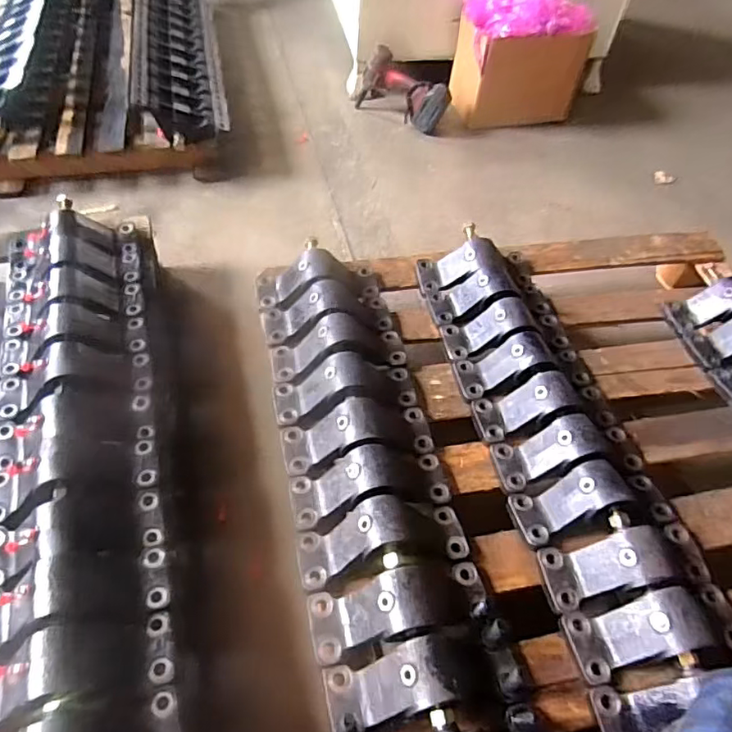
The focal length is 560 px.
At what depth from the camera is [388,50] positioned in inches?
63.67

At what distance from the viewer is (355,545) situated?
70.6 cm

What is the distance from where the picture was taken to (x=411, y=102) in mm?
1627

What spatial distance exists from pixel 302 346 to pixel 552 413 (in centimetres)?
40.7

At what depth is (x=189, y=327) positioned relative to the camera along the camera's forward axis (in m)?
1.12

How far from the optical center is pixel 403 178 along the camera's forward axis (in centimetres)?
155.5

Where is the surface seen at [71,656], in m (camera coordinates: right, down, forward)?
(-0.320, 0.316, 0.599)

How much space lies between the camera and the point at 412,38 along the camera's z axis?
5.498 ft

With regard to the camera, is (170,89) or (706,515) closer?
(706,515)

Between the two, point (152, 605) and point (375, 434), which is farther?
point (375, 434)

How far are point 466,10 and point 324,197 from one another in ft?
2.17

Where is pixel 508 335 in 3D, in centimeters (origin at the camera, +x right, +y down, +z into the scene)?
(23.9, -5.1, 93.4)

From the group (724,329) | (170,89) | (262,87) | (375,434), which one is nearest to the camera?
(375,434)

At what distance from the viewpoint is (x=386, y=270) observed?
1092 millimetres

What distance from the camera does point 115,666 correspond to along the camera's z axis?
2.023 feet

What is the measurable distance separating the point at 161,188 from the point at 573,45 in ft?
3.90

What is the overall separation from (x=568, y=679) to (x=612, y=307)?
2.269 feet

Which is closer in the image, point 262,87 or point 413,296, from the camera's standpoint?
point 413,296

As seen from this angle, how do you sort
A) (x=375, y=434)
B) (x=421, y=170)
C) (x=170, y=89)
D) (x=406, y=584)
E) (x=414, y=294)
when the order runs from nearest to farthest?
(x=406, y=584)
(x=375, y=434)
(x=414, y=294)
(x=170, y=89)
(x=421, y=170)

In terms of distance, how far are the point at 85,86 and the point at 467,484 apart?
151.2 cm

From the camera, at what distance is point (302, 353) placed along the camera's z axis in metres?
0.92

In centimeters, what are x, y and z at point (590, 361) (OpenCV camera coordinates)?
(40.4, -0.7, 100.5)

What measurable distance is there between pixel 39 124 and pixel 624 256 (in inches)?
56.73
